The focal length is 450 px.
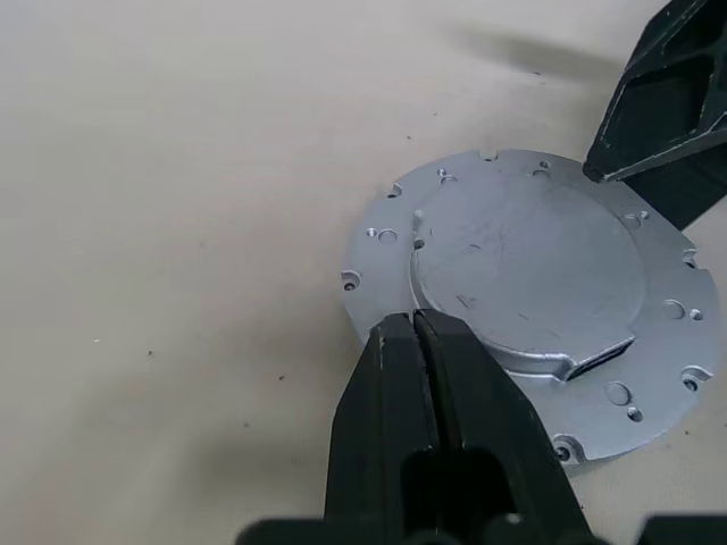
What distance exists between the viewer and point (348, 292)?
0.12 metres

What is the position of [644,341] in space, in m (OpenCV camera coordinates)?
(0.069, 0.016, 0.109)

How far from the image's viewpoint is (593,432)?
98 millimetres

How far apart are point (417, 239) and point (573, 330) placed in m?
0.05

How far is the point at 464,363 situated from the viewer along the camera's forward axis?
7.4 centimetres

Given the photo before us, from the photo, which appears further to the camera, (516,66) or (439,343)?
(516,66)

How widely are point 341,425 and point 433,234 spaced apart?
0.238ft

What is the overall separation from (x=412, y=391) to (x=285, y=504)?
0.06 m

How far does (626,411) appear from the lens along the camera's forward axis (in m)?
0.10

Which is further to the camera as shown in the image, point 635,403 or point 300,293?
point 300,293

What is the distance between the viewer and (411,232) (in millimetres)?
132

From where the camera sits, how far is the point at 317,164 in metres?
0.17

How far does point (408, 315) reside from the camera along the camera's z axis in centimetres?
10.8

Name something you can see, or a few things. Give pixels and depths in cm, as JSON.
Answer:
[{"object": "lid", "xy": [535, 284], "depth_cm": 11.6}]

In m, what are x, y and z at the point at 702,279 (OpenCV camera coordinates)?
(0.091, 0.001, 0.119)

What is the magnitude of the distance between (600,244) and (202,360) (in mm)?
116

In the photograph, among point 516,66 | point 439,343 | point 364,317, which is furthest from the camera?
point 516,66

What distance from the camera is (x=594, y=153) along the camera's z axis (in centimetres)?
13.3
